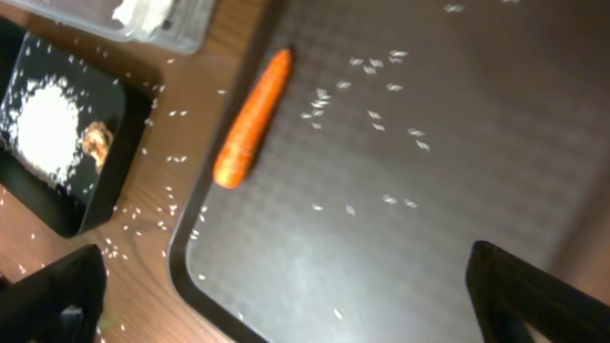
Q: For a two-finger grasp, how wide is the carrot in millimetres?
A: 26 millimeters
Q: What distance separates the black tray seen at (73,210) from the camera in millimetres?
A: 435 millimeters
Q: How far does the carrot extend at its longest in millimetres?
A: 134 millimeters
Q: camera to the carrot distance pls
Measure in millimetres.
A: 325 millimeters
